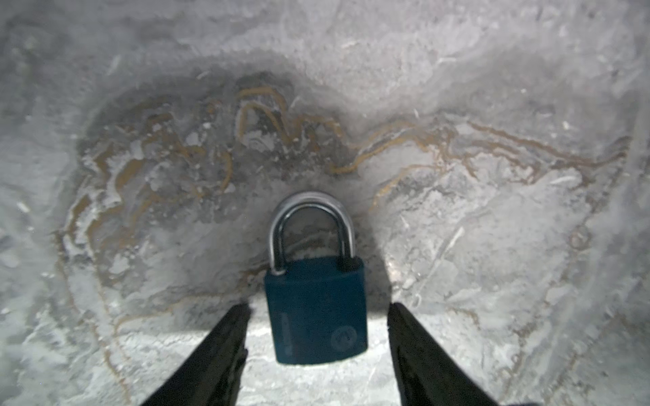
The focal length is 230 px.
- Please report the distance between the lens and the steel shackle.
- 85 mm
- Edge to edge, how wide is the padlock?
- 36 mm
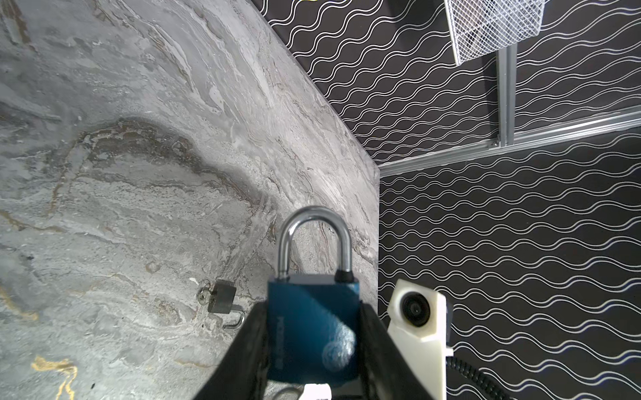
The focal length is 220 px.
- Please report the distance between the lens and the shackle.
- 93 mm
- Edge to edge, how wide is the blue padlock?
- 35 mm
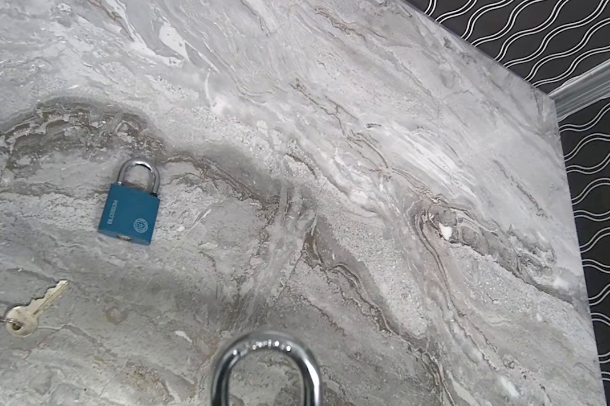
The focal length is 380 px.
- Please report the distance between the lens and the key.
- 245 mm
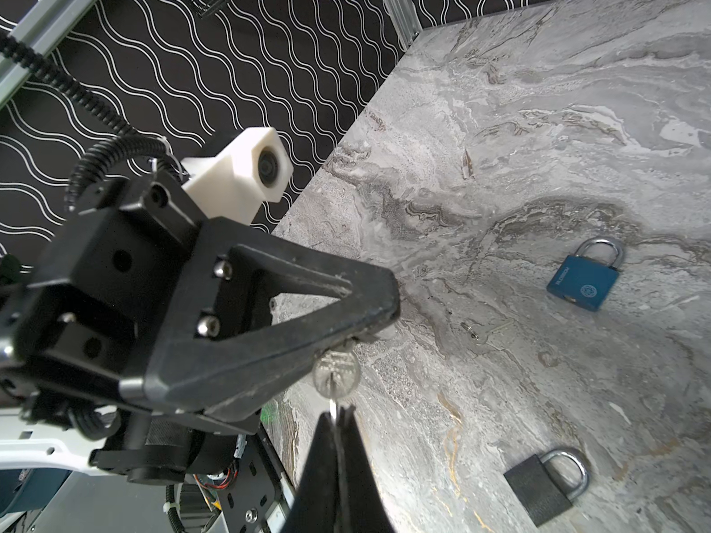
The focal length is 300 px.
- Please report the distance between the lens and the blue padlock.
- 249 mm
